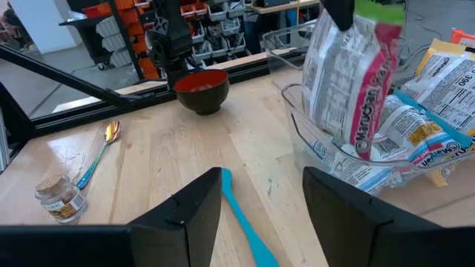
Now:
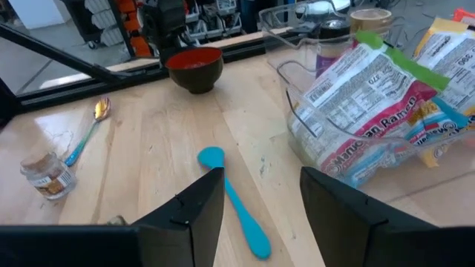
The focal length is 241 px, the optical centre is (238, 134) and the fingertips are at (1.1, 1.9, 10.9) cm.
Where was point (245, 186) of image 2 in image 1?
[253, 207]
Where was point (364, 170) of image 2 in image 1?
[371, 190]
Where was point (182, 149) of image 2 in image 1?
[191, 170]
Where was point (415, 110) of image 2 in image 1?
[417, 131]
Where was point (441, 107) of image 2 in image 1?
[443, 128]
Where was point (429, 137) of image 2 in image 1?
[433, 157]
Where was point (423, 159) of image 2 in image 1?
[431, 179]
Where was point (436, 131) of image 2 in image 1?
[440, 151]
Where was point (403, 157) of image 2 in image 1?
[409, 177]
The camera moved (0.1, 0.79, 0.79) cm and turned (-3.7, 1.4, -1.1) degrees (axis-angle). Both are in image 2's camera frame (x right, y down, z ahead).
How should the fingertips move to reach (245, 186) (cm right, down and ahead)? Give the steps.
In image 1: (253, 207)
Lens distortion: small
Corrected for the turn = (253, 207) rotated by (3.7, -1.4, 1.1) degrees = (246, 190)
Parallax in y = 190 − 186 = 4 px, too small to triangulate
Depth ≈ 28.6 cm
Right of the camera = (x − centre x) × depth ÷ focal length = (245 − 238) × 28.6 ÷ 241 = 0.8 cm
Down from the camera = (y − centre y) × depth ÷ focal length = (186 − 134) × 28.6 ÷ 241 = 6.2 cm
From the fingertips = (right, down, depth) − fingertips = (0.8, 6.2, 28.6) − (1.1, 1.9, 10.9) = (-0.3, 4.3, 17.7) cm
Is that point where the fingertips would close? no
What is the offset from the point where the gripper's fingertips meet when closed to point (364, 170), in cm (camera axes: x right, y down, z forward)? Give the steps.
In image 1: (371, 190)
Lens distortion: small
Corrected for the turn = (371, 190) rotated by (3.7, -1.4, 1.1) degrees = (361, 176)
Parallax in y = 176 − 170 = 6 px, too small to triangulate
Depth ≈ 24.3 cm
Right of the camera = (x − centre x) × depth ÷ focal length = (364 − 238) × 24.3 ÷ 241 = 12.7 cm
Down from the camera = (y − centre y) × depth ÷ focal length = (170 − 134) × 24.3 ÷ 241 = 3.6 cm
From the fingertips = (right, down, depth) − fingertips = (12.7, 3.6, 24.3) − (1.1, 1.9, 10.9) = (11.6, 1.7, 13.4) cm
Is that point where the fingertips would close? no
